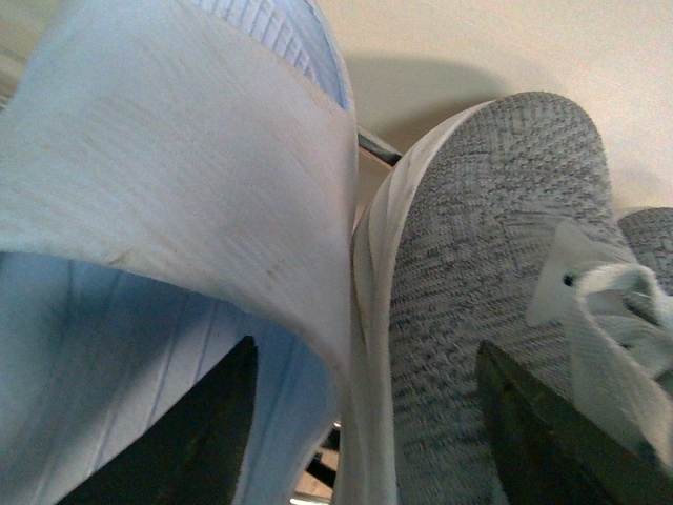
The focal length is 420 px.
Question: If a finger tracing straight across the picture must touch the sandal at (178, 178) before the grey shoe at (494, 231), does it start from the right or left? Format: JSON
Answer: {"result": "left"}

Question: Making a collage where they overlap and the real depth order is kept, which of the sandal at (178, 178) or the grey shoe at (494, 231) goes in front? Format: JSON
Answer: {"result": "the sandal"}

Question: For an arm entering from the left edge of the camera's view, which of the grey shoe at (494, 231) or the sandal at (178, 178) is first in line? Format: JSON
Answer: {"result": "the sandal"}

